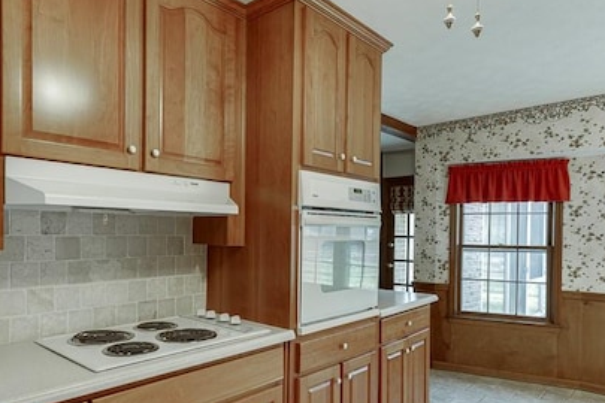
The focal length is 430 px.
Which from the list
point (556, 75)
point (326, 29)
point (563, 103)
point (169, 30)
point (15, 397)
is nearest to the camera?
point (15, 397)

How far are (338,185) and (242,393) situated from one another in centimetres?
112

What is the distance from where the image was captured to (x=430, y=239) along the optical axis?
4.55 metres

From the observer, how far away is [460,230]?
447 cm

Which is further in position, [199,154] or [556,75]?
[556,75]

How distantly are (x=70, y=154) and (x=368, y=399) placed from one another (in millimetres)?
1975

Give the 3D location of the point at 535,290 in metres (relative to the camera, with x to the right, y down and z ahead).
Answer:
(2.20, 0.86, 4.10)

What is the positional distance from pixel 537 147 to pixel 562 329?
166 cm

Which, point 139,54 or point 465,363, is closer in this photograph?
point 139,54

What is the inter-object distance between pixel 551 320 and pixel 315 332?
2.98 metres

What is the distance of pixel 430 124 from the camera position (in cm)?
463

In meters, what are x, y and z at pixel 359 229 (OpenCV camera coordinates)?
(0.31, 0.16, 2.36)

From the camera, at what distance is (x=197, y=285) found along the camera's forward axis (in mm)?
2277

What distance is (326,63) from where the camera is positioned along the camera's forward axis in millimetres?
2234

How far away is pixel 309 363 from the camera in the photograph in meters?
1.99

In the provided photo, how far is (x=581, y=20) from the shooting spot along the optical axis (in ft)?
8.02

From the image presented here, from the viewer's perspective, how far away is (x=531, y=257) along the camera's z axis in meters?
4.14

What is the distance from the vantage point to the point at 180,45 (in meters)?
1.91

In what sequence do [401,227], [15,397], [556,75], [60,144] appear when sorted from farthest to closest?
1. [401,227]
2. [556,75]
3. [60,144]
4. [15,397]

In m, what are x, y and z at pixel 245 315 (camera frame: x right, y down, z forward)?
(-0.29, 0.58, 2.11)

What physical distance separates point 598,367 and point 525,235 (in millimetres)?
1286

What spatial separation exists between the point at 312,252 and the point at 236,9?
1239 millimetres

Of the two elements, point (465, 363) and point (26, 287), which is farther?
point (465, 363)
